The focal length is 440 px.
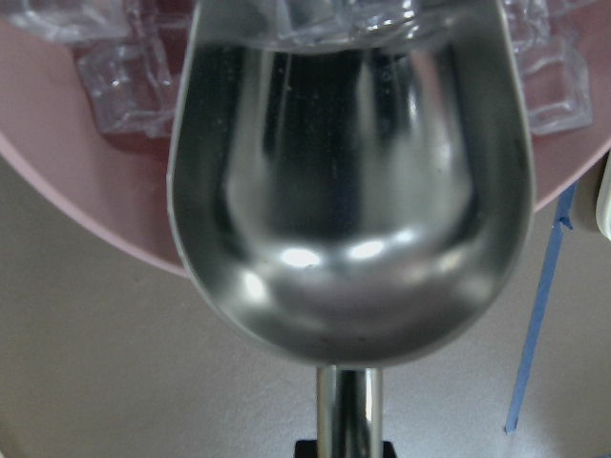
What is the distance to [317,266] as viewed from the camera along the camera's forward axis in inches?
4.83

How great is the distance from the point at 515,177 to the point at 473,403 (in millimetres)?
274

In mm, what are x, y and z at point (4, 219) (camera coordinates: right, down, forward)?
(-139, -4, 202)

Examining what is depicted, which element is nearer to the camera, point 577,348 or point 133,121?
point 133,121

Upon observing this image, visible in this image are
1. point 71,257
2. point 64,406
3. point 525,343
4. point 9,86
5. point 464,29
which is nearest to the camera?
point 9,86

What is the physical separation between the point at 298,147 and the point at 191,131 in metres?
0.031

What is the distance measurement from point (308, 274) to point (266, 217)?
20 millimetres

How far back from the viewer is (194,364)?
0.861 ft

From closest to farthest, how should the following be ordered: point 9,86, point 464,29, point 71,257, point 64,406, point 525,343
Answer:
point 9,86 → point 464,29 → point 71,257 → point 64,406 → point 525,343

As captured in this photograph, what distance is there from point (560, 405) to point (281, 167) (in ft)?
1.176

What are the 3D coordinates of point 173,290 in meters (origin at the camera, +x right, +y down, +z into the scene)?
(-0.072, 0.034, 0.238)

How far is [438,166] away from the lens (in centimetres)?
12.7

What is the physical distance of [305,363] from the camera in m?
0.114

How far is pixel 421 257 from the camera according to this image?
122 millimetres

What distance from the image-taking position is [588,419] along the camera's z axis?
1.249ft

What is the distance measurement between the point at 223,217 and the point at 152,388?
187 millimetres

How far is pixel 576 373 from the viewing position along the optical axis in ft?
1.145

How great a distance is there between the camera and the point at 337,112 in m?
0.134

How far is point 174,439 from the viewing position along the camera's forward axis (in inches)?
11.20

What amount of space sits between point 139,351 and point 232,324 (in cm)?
15.9

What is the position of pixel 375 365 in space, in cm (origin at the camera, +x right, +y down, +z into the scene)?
(1.7, 3.4, 10.9)

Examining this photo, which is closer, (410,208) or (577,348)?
(410,208)

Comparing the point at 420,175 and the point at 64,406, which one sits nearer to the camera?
the point at 420,175
